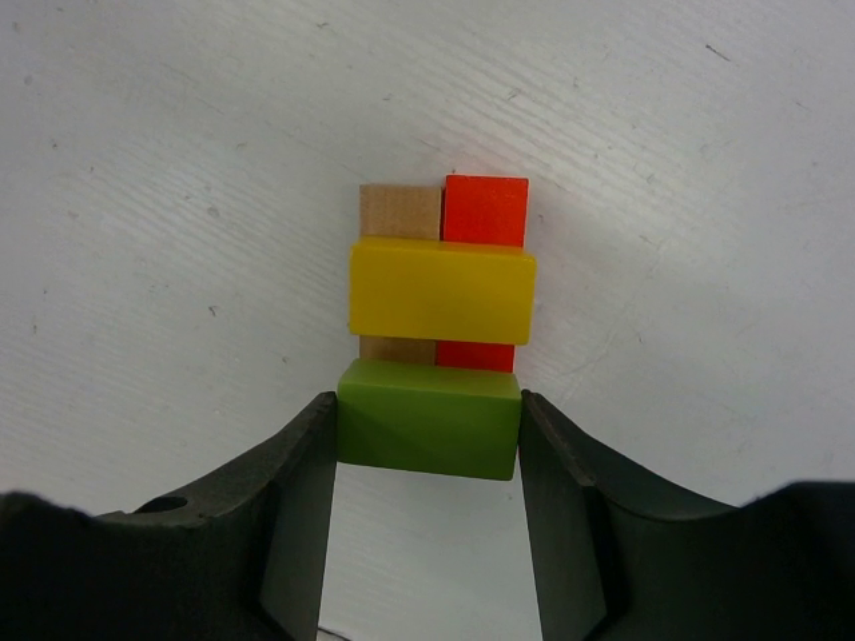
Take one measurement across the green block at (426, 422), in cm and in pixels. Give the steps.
Actual size ≈ 3.1 cm
Edges: (422, 471), (432, 366)
Apparent size = √((432 - 422)² + (471 - 366)²) = 105 px
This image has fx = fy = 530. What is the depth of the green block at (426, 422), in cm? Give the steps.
Depth = focal length × actual size / apparent size = 530 × 3.1 / 105 = 15.6 cm
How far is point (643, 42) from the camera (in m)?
0.17
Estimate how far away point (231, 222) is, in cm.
18.2
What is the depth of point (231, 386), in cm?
19.8
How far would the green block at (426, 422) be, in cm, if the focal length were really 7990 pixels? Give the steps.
Depth = focal length × actual size / apparent size = 7990 × 3.1 / 105 = 235.9 cm
